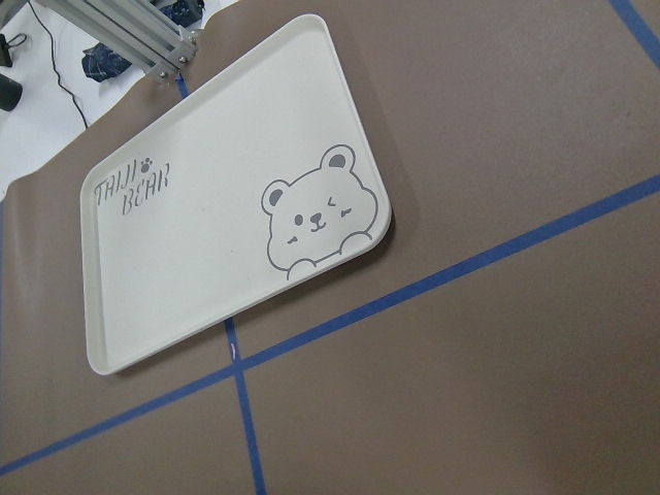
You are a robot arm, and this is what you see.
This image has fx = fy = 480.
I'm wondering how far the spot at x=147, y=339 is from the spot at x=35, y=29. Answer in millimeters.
It's about 982 mm.
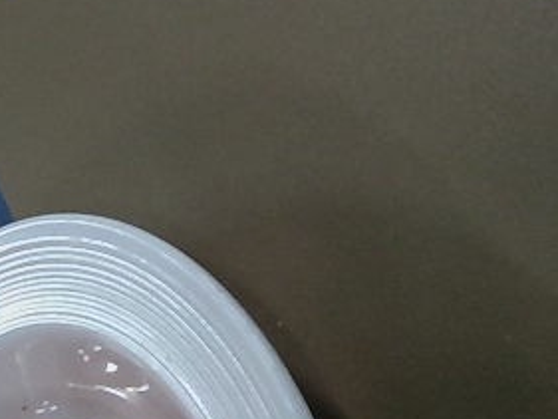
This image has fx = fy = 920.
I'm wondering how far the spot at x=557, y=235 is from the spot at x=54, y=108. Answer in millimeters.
It's about 184 mm.
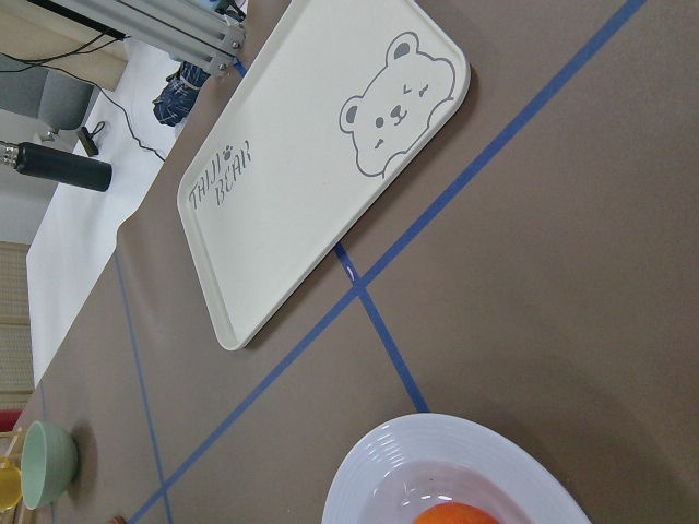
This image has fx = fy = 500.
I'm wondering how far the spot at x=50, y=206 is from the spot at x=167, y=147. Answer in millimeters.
It's about 762 mm.
